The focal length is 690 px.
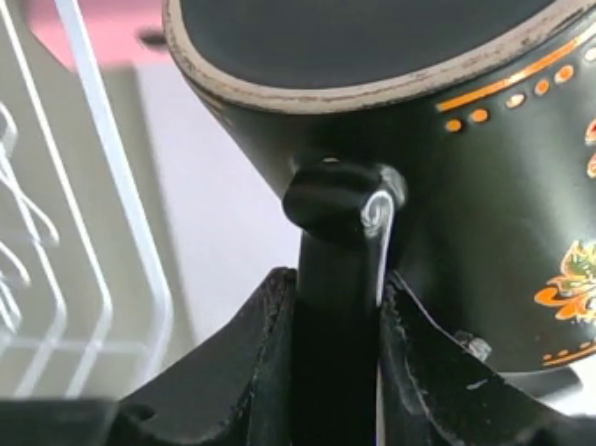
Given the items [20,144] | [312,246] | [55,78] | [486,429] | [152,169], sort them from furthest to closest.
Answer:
[152,169] > [55,78] > [20,144] > [312,246] > [486,429]

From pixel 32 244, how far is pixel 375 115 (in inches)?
17.64

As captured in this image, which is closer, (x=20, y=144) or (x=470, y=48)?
(x=470, y=48)

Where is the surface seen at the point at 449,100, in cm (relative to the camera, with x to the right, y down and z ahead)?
(2.2, -1.8, 9.8)

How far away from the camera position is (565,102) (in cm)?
10.1

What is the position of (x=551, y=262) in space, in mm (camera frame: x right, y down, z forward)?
(48, 7, 128)

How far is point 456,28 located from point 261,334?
0.177 ft

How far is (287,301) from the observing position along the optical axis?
120 mm

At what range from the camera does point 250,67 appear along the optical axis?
0.116m

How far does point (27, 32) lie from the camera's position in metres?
0.512

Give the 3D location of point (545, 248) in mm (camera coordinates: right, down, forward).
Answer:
(46, 5, 125)

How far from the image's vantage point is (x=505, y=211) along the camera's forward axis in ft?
0.384

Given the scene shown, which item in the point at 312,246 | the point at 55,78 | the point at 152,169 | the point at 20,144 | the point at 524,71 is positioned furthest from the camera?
the point at 152,169

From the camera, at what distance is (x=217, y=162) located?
785 millimetres

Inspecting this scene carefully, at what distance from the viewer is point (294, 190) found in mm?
110

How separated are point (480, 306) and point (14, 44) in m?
0.440

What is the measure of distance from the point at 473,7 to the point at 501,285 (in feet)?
0.185

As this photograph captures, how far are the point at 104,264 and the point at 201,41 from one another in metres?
0.523

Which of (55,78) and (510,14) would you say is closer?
(510,14)

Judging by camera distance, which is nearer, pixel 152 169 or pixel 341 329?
pixel 341 329

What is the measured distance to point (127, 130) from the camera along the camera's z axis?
695 millimetres

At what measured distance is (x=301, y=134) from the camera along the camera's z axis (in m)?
0.110

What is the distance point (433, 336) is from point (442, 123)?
0.032 meters
